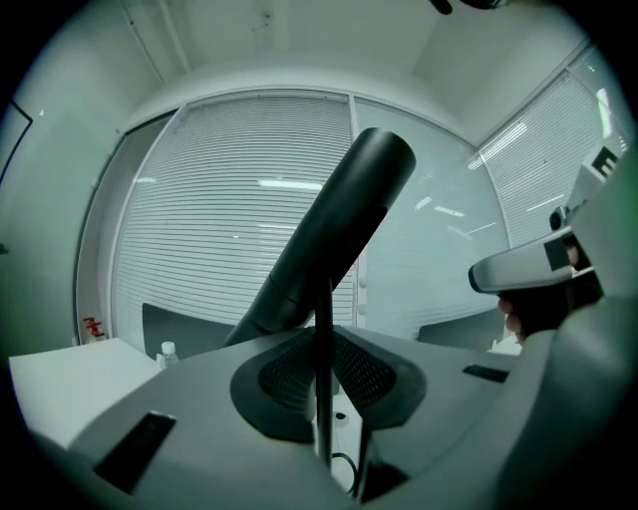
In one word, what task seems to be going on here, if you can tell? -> Unclear
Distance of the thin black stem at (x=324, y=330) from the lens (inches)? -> 3.9
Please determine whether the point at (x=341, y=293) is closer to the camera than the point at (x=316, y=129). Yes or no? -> Yes.
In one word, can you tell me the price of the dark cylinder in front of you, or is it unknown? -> Unknown
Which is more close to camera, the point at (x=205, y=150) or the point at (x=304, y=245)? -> point at (x=304, y=245)
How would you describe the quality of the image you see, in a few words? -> Wide fisheye view with a greenish tint
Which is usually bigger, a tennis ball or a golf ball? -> A tennis ball is bigger than a golf ball.
